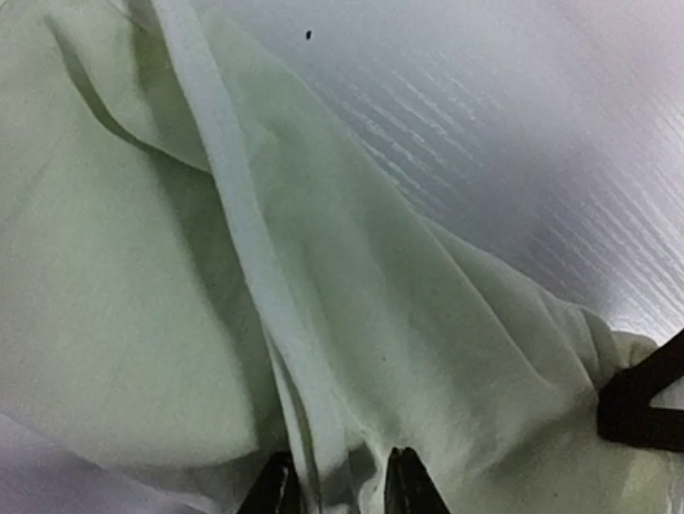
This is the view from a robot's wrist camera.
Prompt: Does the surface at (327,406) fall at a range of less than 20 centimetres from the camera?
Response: Yes.

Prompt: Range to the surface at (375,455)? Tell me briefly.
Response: Looks like 10.9 centimetres.

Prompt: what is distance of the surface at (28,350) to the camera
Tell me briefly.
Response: Depth: 8.8 centimetres.

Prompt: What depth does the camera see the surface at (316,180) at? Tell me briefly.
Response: It's roughly 10.7 centimetres from the lens.

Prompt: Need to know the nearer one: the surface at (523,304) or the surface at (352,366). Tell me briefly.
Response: The surface at (352,366) is in front.

